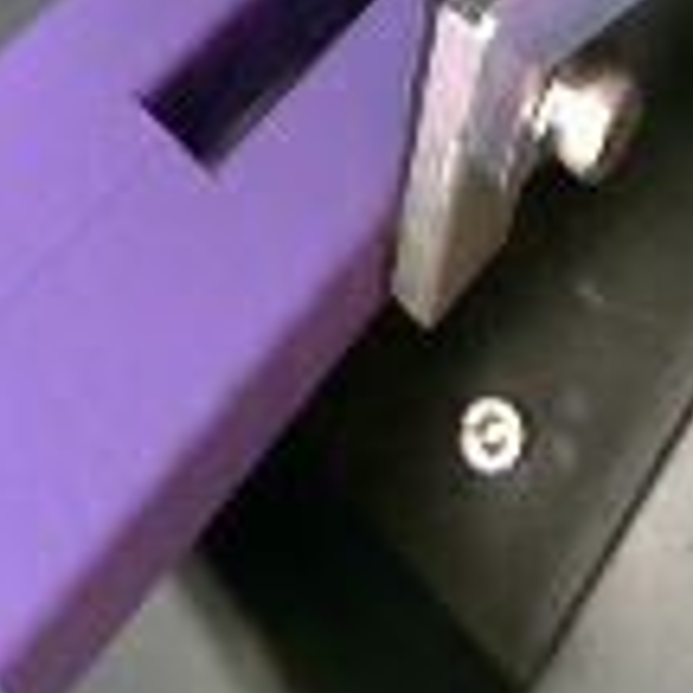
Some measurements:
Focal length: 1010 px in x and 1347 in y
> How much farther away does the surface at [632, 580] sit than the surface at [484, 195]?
4.3 cm
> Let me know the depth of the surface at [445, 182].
12.5 cm
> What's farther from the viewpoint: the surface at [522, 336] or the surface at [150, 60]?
the surface at [522, 336]
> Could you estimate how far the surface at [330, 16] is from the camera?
17.3 cm
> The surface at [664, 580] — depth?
17.3 cm
